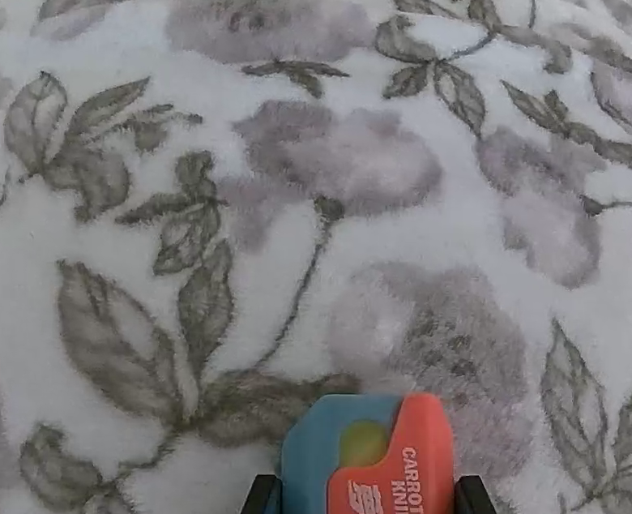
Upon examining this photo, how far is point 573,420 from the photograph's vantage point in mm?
134

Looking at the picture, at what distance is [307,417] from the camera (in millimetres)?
113

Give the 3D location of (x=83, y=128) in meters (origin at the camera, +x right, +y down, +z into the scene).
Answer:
(-0.080, -0.047, 0.155)

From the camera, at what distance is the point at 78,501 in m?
0.109

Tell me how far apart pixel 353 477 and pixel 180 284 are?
0.235ft

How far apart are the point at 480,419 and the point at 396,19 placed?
0.494 feet

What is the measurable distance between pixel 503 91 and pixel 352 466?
0.518 feet

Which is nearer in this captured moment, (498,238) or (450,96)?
(498,238)

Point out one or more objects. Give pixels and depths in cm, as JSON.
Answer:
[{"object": "floral blanket", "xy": [285, 171], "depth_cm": 15.6}]

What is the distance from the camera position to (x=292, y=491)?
0.347 ft

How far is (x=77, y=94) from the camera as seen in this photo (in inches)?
6.34

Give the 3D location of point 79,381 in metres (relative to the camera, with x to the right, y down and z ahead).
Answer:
(-0.066, 0.031, 0.123)

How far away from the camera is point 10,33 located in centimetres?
17.5

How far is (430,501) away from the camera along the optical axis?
0.321 feet

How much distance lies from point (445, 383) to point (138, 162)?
11.6cm

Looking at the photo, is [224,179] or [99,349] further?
[224,179]

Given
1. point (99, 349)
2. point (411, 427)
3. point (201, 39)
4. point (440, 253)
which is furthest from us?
point (201, 39)

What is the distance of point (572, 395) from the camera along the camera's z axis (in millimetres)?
137
